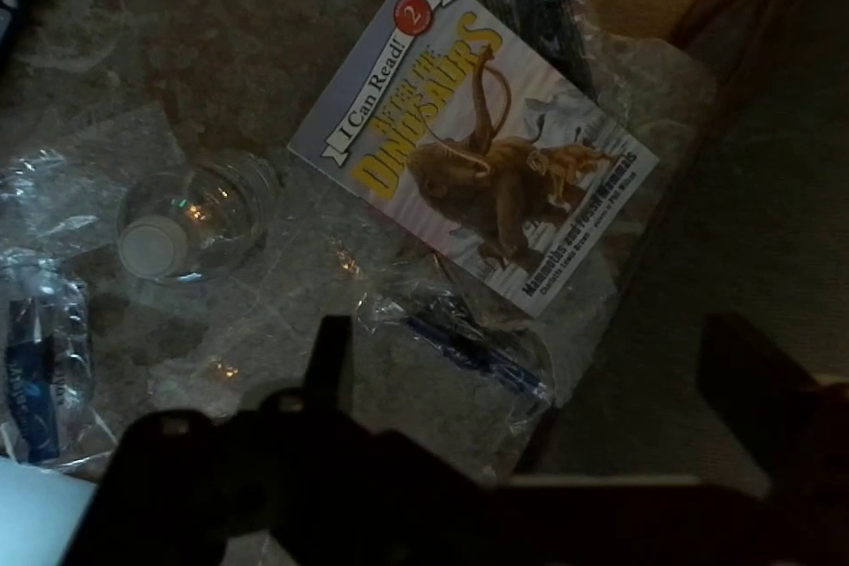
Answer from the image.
**Teleop here, how wide is the magazine so I can set the jaws in centimeters?**
15.2

**Which object has the greater depth, the magazine or the bottle located at (198, 207)?**
magazine

**Estimate the actual length of the magazine. [centimeters]**
22.6

**What is the true 3D distance from the magazine located at (453, 132) to the bottle located at (198, 207) in centimeters?**
19.5

